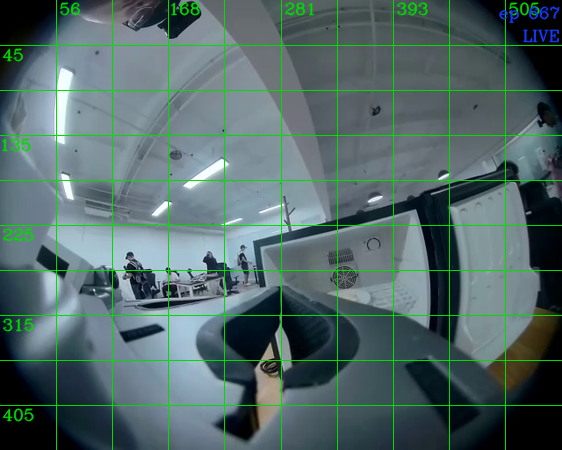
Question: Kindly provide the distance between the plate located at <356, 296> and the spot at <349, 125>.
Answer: 328 centimeters

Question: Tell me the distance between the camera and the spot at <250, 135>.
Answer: 234 centimeters

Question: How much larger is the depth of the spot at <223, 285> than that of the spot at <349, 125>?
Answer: 109 centimeters

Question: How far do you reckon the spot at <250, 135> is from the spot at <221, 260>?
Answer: 482 centimeters

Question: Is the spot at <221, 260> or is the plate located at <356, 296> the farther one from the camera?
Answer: The spot at <221, 260>

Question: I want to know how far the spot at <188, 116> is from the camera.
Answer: 156 centimeters

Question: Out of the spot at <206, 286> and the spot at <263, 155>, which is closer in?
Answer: The spot at <263, 155>

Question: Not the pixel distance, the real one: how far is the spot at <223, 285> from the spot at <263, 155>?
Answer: 359 centimeters

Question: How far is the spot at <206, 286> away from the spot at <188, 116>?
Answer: 435 centimeters

